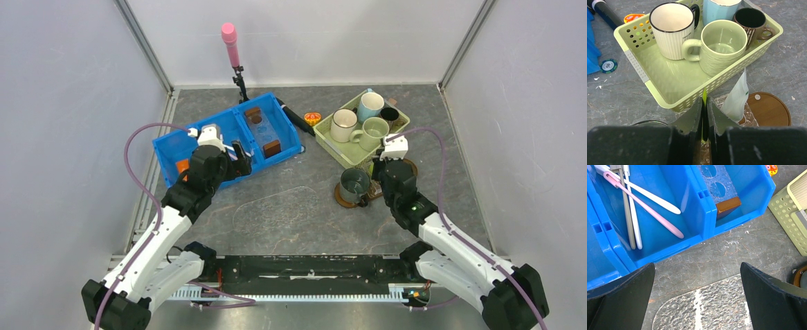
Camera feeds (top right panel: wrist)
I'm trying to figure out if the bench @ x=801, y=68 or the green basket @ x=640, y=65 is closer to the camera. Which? the green basket
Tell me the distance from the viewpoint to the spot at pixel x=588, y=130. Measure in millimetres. ~301 millimetres
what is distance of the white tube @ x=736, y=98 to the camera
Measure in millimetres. ~150 millimetres
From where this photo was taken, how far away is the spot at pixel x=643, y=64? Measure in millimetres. ~362 millimetres
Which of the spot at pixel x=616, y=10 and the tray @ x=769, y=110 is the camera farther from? the spot at pixel x=616, y=10
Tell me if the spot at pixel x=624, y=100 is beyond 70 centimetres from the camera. no
